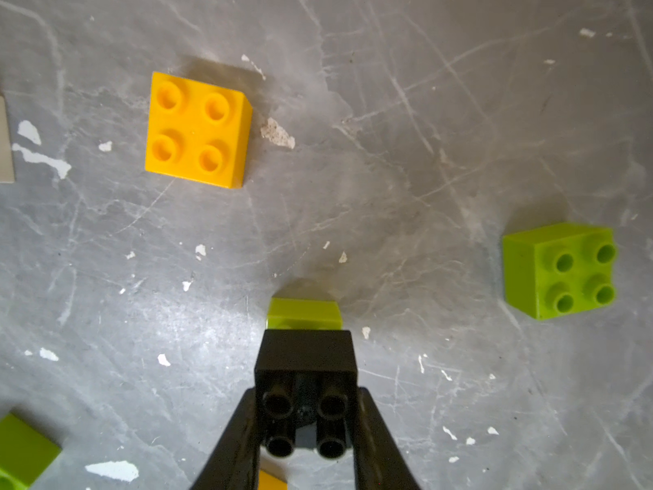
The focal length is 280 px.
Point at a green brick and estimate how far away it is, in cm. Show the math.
Location: (304, 313)
Edges: (267, 313), (340, 315)
Apparent size = √((340 - 267)² + (315 - 313)²) = 73 px
Actual size ≈ 3.1 cm
Distance = focal length · actual size / apparent size = 280 · 3.1 / 73 = 11.9 cm
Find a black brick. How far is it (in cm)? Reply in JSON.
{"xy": [306, 360], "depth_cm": 8.4}
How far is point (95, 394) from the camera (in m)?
0.14
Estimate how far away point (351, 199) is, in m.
0.12
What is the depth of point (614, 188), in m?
0.13
